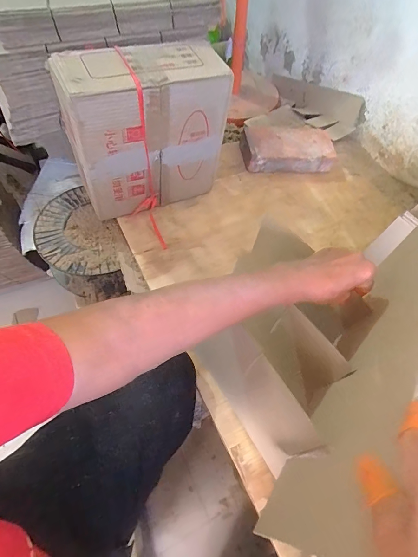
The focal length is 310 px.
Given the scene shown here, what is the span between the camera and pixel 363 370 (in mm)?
350

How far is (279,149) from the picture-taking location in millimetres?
775

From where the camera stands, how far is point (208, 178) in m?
0.716

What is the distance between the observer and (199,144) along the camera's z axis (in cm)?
61.8

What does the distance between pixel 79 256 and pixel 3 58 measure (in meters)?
0.349

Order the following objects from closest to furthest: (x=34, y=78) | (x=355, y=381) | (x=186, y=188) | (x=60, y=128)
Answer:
(x=355, y=381) → (x=34, y=78) → (x=60, y=128) → (x=186, y=188)

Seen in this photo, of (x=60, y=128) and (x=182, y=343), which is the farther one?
(x=60, y=128)

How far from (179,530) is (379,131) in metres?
1.092

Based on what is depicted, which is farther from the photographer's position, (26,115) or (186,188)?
(186,188)

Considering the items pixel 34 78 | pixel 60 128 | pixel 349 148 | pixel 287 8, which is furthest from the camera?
pixel 287 8

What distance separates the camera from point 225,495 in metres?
0.722

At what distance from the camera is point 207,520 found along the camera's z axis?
700mm

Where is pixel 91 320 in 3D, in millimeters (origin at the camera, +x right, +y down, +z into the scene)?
(-101, 37, 271)

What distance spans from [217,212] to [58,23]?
0.431 metres

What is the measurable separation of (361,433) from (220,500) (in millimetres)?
579

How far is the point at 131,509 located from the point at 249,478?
170mm

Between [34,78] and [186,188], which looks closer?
[34,78]

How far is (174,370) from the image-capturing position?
1.479 feet

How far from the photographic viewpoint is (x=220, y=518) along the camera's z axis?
70.2 centimetres

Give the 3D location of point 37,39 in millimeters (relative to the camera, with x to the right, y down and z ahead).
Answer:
(-269, -375, 492)

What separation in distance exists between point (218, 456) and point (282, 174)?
28.71 inches

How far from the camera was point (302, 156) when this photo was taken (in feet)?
2.576

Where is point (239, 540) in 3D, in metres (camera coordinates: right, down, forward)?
(0.070, 0.593, 0.710)
